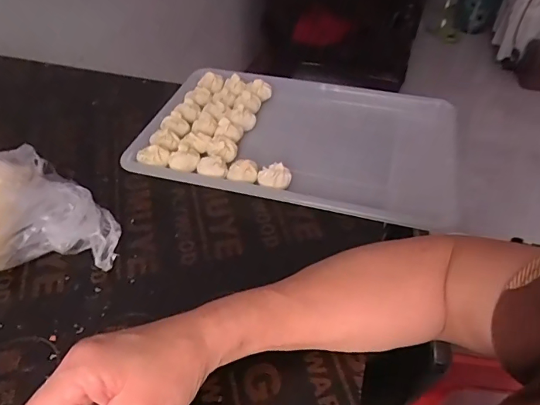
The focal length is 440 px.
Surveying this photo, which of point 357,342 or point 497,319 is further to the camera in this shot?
point 357,342

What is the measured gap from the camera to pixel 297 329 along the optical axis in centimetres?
30.7

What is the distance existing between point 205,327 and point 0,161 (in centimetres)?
28.9

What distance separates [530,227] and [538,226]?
0.028 metres

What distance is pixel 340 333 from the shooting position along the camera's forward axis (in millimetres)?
315

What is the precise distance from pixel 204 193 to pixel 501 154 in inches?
59.94

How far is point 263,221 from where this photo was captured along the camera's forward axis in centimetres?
45.7

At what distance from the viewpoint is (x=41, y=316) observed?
14.65 inches

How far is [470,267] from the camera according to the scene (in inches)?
12.46

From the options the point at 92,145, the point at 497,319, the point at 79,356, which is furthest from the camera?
the point at 92,145

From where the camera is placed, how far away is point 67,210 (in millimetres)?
427

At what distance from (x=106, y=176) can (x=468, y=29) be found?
185.2cm

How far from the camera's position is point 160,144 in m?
0.512

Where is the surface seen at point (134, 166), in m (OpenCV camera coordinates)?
(-0.150, -0.040, 0.486)

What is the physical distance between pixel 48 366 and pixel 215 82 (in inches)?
15.67

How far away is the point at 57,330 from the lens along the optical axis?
1.191 ft

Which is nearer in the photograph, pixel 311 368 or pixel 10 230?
pixel 311 368

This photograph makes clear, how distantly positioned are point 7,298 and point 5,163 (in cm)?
13.0

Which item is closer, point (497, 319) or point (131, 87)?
point (497, 319)

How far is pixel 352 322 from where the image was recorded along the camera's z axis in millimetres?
314

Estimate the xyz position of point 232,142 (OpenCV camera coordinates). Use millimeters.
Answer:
(-44, -70, 506)

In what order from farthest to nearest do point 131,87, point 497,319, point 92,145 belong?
point 131,87
point 92,145
point 497,319

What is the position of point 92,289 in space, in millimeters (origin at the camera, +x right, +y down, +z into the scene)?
(-158, 77, 393)
